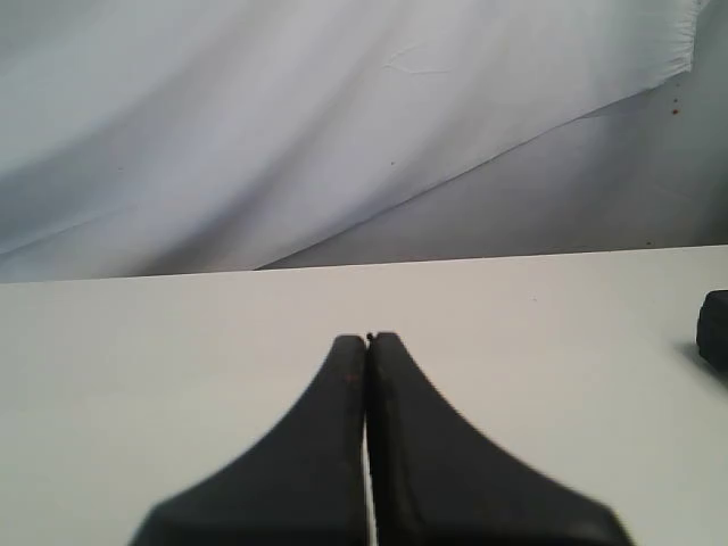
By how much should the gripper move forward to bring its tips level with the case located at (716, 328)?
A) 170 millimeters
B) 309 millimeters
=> B
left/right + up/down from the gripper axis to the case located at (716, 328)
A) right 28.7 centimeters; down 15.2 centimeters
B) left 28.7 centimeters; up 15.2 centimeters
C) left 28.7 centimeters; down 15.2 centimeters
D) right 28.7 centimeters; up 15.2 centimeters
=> A
